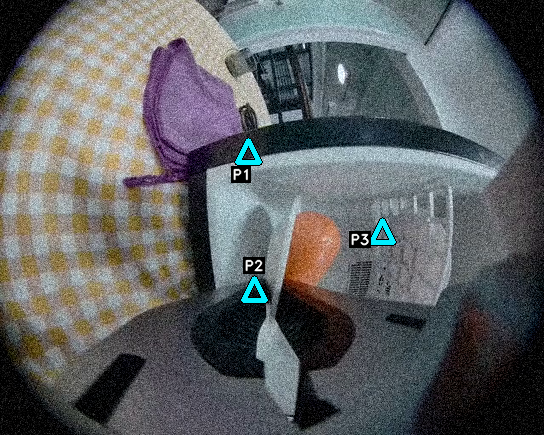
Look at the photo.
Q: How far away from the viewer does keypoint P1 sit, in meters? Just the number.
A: 0.069
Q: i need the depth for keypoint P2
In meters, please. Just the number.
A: 0.067
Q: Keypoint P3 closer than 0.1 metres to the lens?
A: no
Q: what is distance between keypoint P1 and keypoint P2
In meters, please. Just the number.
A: 0.080
